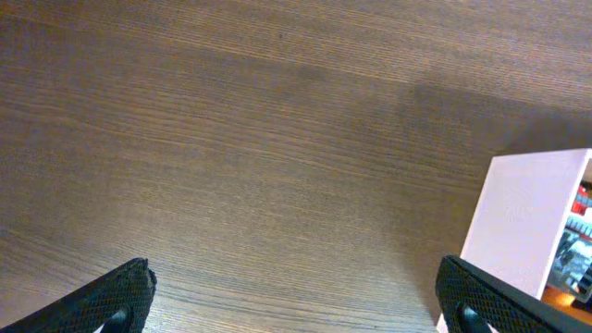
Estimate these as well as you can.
| depth of the point at (56, 320) | 5.9 centimetres. |
| the point at (552, 53) ↔ the point at (439, 87) distance | 12.1 centimetres. |
| the point at (552, 53) distance from lens | 30.7 centimetres. |
| true distance the point at (293, 69) to the point at (104, 237) | 27.3 centimetres. |
| distance camera to the point at (226, 24) | 32.3 centimetres. |
| lens-to-point at (445, 195) distance | 30.8 centimetres. |
